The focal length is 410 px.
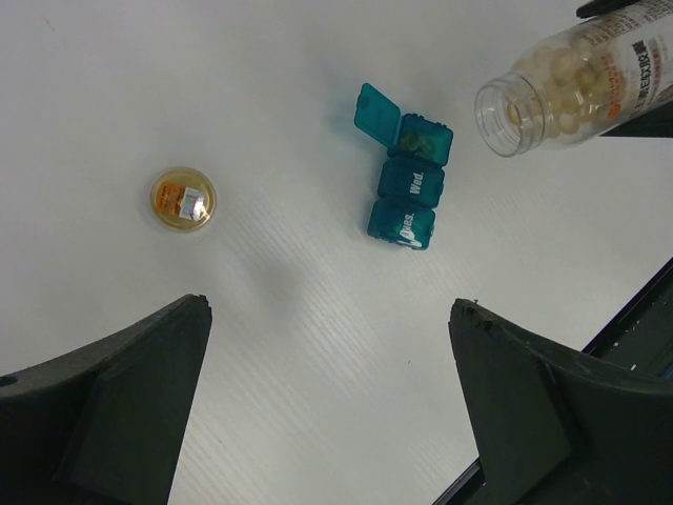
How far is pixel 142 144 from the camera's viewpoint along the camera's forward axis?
248mm

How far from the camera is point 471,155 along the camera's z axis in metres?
0.312

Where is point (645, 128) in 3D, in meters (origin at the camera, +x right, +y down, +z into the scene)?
(0.146, -0.060, 0.194)

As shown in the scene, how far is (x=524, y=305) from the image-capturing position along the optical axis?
1.078ft

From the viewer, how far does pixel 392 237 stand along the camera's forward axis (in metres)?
0.272

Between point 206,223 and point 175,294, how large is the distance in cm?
4.8

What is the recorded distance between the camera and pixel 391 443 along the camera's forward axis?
0.976 ft

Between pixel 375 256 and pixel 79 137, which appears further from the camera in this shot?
pixel 375 256

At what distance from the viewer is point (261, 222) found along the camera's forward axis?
0.269m

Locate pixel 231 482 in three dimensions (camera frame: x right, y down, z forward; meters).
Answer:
(-0.069, 0.148, 0.266)

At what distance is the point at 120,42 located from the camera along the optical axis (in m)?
0.243

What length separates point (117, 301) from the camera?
0.804 feet

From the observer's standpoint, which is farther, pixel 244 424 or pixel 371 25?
pixel 371 25

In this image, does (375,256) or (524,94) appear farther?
(375,256)

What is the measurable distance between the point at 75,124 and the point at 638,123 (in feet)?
0.984

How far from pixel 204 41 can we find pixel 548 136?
0.684 ft

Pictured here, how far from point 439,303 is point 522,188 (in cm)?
11.5

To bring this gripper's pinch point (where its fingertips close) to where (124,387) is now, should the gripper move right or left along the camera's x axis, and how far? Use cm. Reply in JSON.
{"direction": "left", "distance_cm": 4.3}

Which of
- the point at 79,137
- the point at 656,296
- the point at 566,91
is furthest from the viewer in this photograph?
the point at 656,296

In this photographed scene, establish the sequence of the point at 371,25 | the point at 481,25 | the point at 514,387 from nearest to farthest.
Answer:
the point at 514,387 → the point at 371,25 → the point at 481,25

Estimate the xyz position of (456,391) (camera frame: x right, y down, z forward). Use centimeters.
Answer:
(9.1, 10.4, 31.2)

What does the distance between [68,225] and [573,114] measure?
0.268 metres

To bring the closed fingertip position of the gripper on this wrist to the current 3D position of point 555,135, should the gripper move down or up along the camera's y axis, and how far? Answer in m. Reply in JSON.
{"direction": "up", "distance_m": 0.072}

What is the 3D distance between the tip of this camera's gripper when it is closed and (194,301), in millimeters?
46

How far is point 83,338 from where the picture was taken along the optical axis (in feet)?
0.788

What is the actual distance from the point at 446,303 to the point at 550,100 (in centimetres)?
16.9

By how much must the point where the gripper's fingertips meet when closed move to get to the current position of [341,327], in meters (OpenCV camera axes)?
(0.006, 0.032, 0.136)
